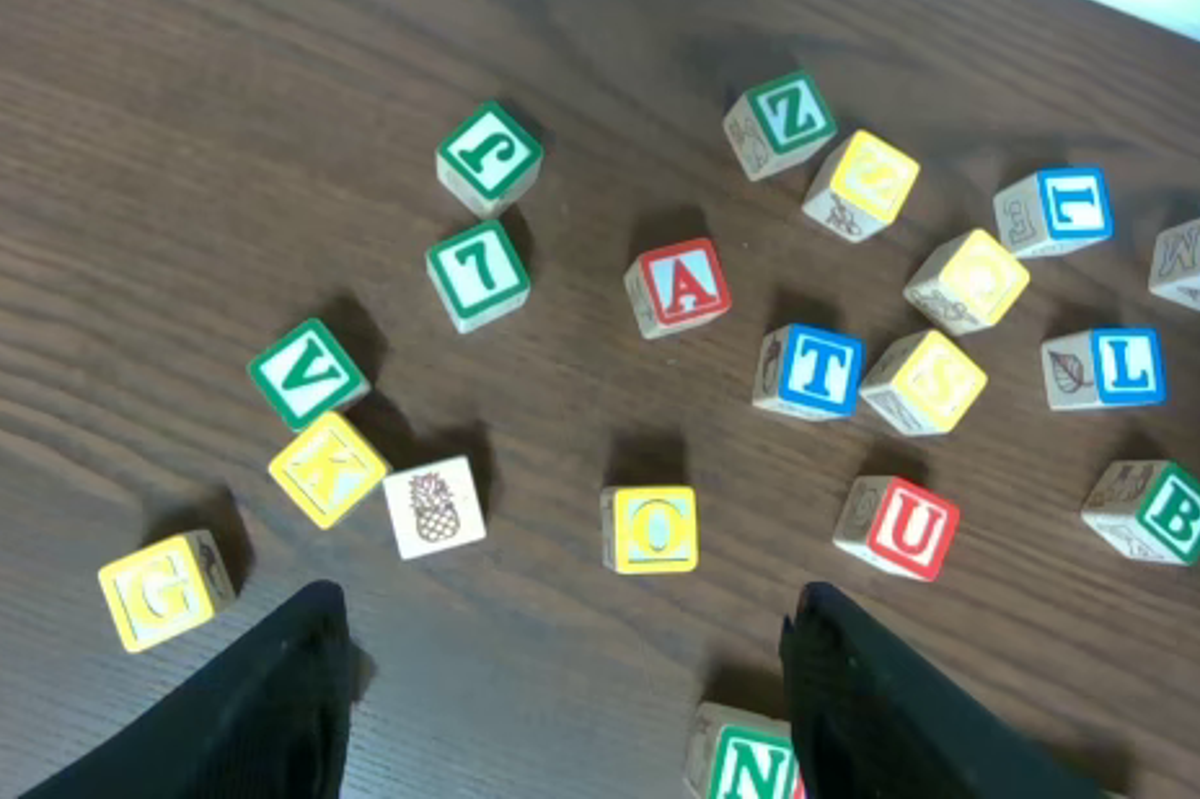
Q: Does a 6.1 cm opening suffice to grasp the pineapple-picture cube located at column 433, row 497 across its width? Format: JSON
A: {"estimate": true}
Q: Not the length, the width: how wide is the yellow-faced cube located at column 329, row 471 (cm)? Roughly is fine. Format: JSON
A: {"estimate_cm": 3}
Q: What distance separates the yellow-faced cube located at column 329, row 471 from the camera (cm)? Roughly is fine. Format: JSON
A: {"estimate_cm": 29}
